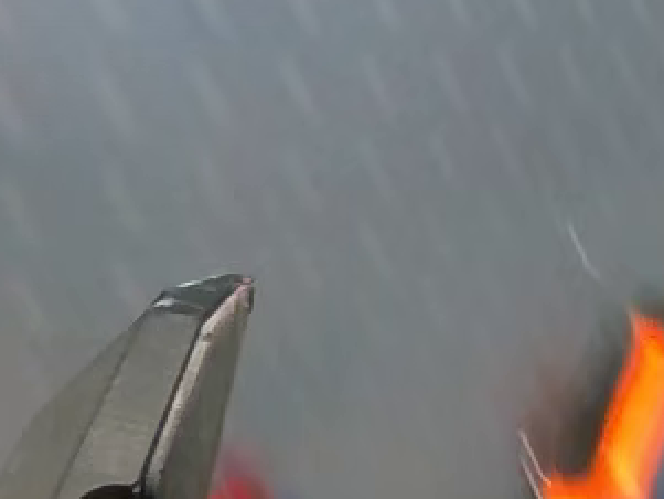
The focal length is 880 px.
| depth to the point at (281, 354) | 0.255 meters |
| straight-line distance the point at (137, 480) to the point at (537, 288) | 0.228 meters |
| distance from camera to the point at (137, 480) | 0.081 meters |
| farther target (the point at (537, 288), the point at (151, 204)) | the point at (537, 288) |
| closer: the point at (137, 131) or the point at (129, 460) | the point at (129, 460) |
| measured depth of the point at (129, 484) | 0.080 meters |
